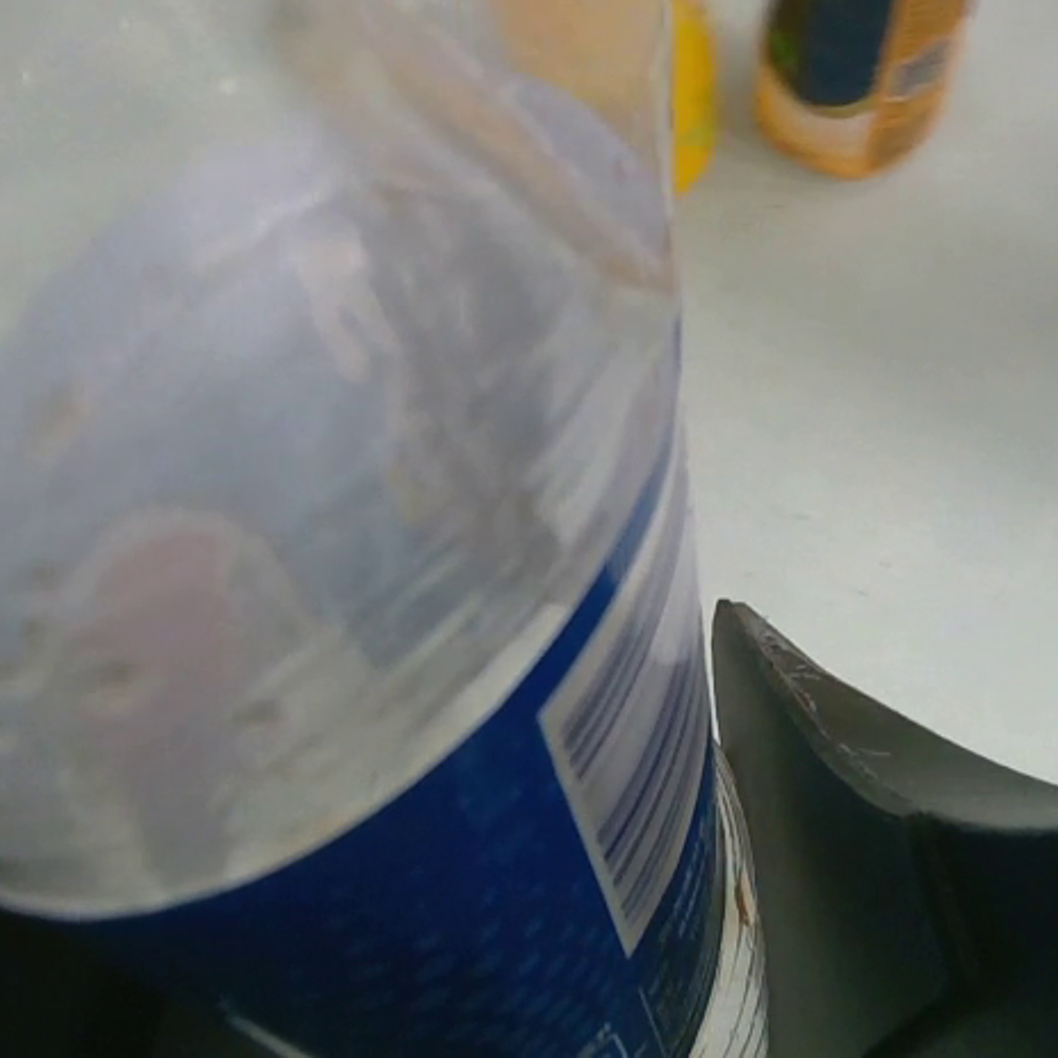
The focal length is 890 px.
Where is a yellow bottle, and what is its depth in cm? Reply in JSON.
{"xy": [860, 49], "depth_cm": 25.3}
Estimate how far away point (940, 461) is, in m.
0.314
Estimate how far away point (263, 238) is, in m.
0.269
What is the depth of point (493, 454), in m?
0.284
